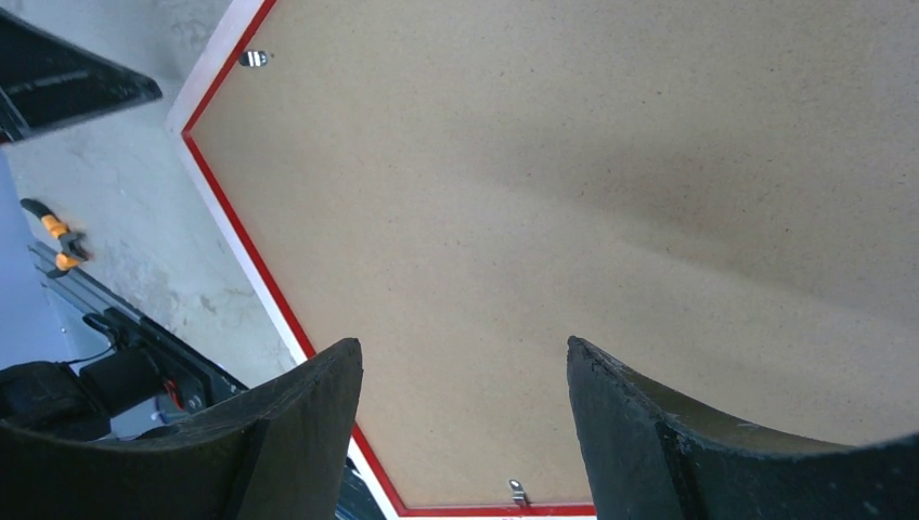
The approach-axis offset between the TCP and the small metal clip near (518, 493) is 1.3 cm.
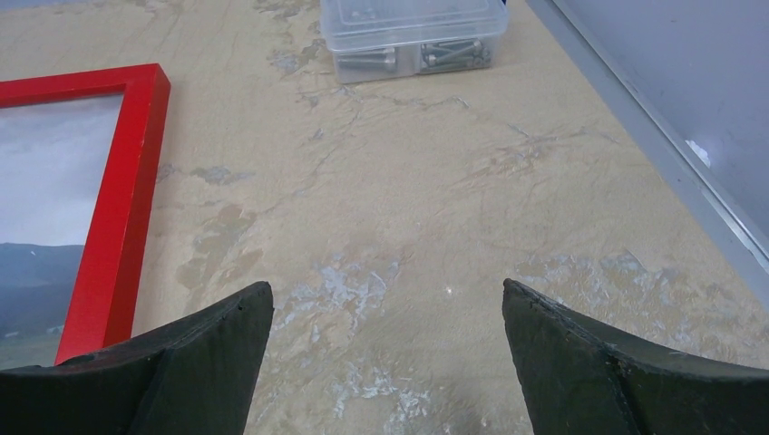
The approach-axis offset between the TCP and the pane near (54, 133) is 15.1 cm.
